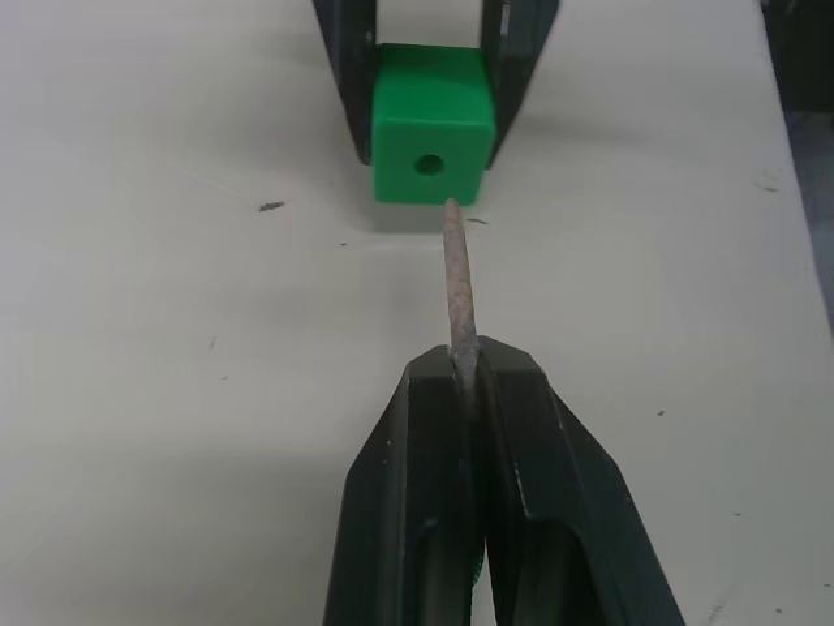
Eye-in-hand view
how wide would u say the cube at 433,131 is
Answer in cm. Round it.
Approximately 3cm.
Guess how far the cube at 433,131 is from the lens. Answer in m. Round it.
Estimated at 0.12m.
